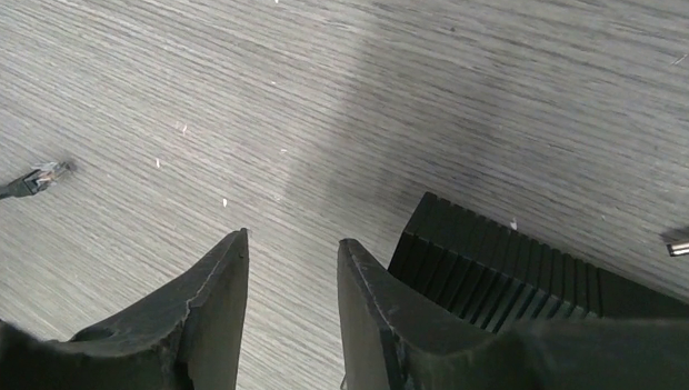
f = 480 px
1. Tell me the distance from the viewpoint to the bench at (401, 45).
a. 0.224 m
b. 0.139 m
b. 0.139 m
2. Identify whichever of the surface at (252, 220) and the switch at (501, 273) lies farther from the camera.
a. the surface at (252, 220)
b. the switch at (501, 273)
a. the surface at (252, 220)
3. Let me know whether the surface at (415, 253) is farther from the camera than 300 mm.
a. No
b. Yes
a. No
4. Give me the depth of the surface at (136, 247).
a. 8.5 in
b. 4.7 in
a. 8.5 in
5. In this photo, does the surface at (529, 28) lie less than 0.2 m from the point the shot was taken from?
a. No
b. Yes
b. Yes
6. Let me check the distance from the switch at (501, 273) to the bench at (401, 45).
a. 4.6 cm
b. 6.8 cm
b. 6.8 cm
